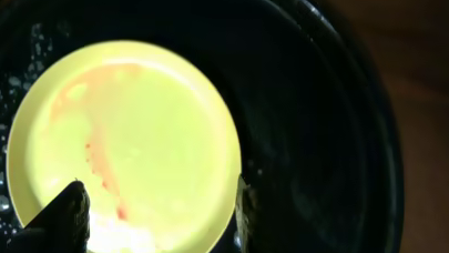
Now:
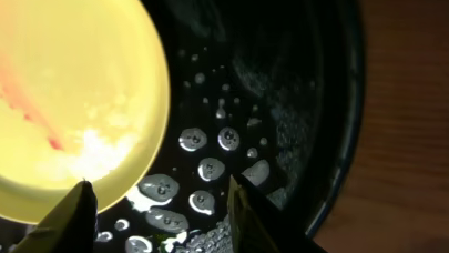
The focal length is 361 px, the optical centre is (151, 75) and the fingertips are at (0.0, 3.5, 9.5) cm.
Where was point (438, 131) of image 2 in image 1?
out of view
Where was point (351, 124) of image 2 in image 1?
out of view
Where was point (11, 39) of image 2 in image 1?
[112, 117]
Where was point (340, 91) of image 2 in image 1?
[379, 232]
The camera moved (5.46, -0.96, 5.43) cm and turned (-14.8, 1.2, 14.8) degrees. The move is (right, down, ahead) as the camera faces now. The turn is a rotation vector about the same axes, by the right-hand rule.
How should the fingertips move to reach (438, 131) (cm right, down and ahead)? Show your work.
Match in image 1: out of view, so can't triangulate
Depth ≈ 20.6 cm
Right of the camera ≈ 16.6 cm
Down from the camera ≈ 3.3 cm
Offset = (right, down, depth) − fingertips = (16.6, 3.3, 20.6) − (0.0, 3.5, 9.5) = (16.6, -0.2, 11.1) cm
Would closing now pinch that exact spot? no
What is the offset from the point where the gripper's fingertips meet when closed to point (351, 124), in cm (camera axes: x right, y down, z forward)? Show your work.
Match in image 1: out of view, so can't triangulate
Depth ≈ 20.1 cm
Right of the camera = (x − centre x) × depth / focal length = (351 − 151) × 20.1 / 361 = 11.1 cm
Down from the camera = (y − centre y) × depth / focal length = (124 − 75) × 20.1 / 361 = 2.7 cm
Offset = (right, down, depth) − fingertips = (11.1, 2.7, 20.1) − (0.0, 3.5, 9.5) = (11.1, -0.8, 10.6) cm
Would closing now pinch that exact spot? no
